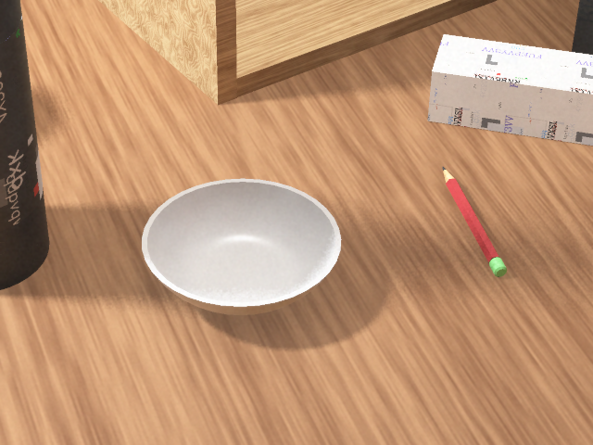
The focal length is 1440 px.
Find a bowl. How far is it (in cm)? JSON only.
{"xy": [241, 245], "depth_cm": 81.4}
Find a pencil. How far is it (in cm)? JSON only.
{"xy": [474, 225], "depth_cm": 82.6}
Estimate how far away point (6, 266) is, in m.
0.780
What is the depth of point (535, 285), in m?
0.798
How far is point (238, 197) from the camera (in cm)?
82.2
